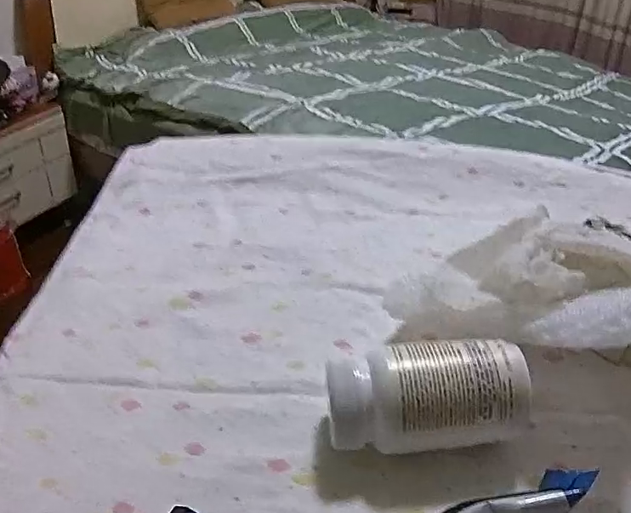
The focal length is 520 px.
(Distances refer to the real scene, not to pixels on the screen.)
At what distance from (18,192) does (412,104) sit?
1.40 metres

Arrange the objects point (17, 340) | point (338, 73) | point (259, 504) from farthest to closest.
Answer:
point (338, 73), point (17, 340), point (259, 504)

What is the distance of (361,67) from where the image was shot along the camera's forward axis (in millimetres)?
1618

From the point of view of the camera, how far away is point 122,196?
439 mm

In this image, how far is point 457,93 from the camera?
1.39m

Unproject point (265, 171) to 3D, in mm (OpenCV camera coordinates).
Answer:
(-43, -73, 445)

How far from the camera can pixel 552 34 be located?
9.028 feet

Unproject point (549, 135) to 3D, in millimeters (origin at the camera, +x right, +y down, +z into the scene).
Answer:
(505, -291, 1074)

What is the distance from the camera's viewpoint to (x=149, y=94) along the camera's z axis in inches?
56.91

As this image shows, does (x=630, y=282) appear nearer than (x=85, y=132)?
Yes

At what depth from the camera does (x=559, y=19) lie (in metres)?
2.69

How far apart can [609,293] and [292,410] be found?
0.16 metres

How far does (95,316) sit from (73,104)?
1732 mm

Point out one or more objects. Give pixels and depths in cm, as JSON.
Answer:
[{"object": "white pill bottle", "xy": [432, 394], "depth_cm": 19.6}, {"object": "cloth-covered table", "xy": [164, 322], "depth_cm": 30.0}, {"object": "green-quilted bed", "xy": [377, 75], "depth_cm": 153.6}]

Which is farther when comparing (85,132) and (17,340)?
(85,132)

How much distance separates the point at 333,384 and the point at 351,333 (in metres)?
0.08

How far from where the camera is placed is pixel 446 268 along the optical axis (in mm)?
272

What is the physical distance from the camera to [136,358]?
275 mm
